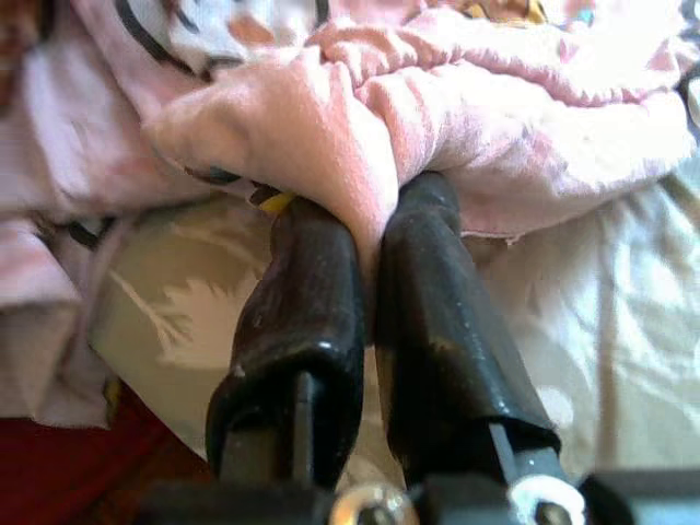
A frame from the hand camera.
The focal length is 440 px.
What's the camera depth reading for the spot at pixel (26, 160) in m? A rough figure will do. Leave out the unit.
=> 0.24
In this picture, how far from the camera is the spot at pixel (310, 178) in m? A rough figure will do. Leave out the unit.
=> 0.07
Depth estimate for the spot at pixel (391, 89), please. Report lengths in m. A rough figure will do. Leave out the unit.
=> 0.08
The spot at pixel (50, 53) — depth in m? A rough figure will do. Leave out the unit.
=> 0.26
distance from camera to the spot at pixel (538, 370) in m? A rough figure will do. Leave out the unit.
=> 0.21
